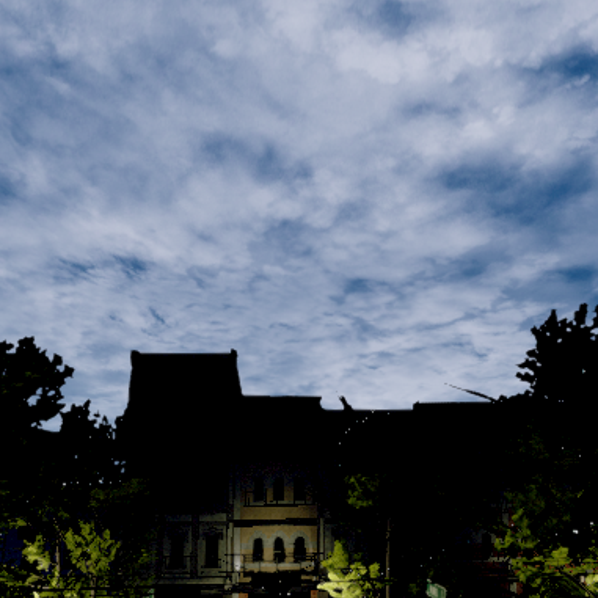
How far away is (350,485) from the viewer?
19.0m

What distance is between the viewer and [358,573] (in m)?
17.6

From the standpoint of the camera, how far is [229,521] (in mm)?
22848

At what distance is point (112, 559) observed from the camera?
18363mm

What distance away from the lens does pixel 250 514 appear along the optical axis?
76.3 feet

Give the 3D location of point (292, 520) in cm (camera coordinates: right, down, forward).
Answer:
(-28, 1091, 2311)

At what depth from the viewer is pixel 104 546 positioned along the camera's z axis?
1842cm

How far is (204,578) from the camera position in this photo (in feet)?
71.4

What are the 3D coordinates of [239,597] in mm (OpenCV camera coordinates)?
(-2710, 13881, 21599)

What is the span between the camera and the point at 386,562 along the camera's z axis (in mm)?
19610

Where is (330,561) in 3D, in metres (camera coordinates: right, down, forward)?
(1.34, 11.24, 19.98)

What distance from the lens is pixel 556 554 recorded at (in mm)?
6766
